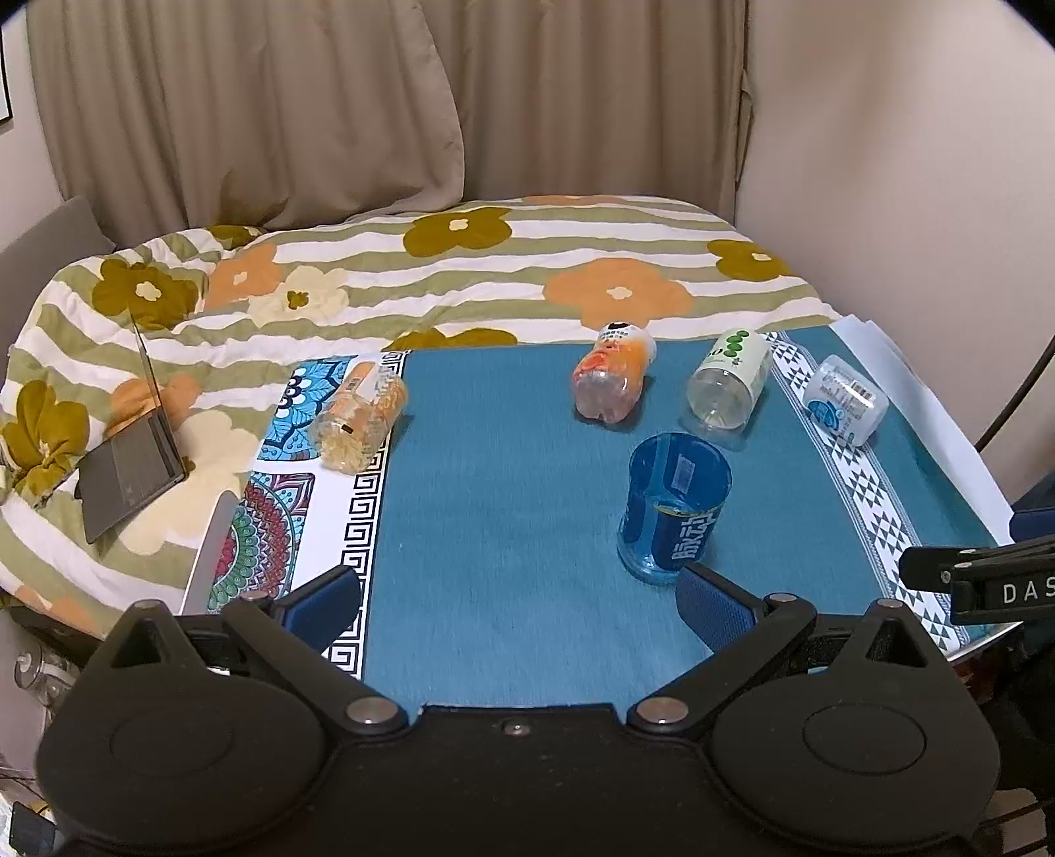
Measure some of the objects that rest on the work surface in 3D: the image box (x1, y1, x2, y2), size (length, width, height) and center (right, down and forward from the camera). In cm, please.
1. clear plastic bottle: [310, 361, 409, 474]; [8.1, 4.9, 5.9]; [-13.4, -0.3, 39.5] cm

